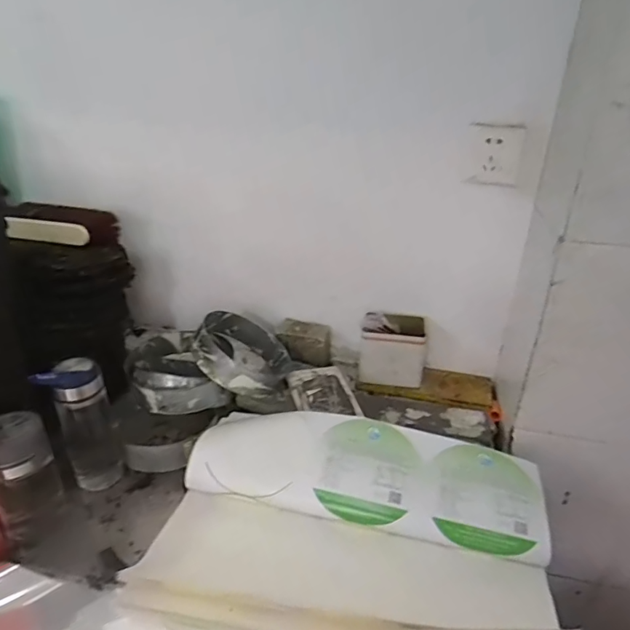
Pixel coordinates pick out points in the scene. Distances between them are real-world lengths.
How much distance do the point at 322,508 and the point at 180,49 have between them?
0.848m

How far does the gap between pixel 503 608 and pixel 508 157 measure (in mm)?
644

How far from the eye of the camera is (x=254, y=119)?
0.922 metres

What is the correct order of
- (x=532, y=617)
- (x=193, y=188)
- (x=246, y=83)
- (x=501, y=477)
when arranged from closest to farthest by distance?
(x=532, y=617)
(x=501, y=477)
(x=246, y=83)
(x=193, y=188)

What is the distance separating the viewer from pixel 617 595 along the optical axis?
0.907 metres

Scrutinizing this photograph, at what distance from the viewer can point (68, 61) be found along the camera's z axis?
935mm

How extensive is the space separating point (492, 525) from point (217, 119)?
0.840 metres

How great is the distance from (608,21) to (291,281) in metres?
0.664

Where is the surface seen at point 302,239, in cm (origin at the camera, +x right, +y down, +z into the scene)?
(-2.6, -15.4, 99.1)

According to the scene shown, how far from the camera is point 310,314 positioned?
103.9cm

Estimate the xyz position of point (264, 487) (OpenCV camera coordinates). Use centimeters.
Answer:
(-7.3, 24.8, 69.4)

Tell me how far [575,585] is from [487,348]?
485 mm

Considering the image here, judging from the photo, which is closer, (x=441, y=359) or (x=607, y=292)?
(x=607, y=292)

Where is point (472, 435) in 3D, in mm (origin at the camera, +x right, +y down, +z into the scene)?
(257, 197, 789)

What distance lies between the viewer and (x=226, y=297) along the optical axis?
1.057 meters

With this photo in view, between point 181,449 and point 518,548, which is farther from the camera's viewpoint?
point 181,449

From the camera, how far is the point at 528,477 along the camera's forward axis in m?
0.694

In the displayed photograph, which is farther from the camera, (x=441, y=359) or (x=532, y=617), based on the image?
(x=441, y=359)

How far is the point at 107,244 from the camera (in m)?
0.884

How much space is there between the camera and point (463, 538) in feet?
2.046

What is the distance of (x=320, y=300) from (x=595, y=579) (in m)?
0.748

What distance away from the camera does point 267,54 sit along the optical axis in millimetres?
876

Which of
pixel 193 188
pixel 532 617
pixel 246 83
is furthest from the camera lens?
pixel 193 188
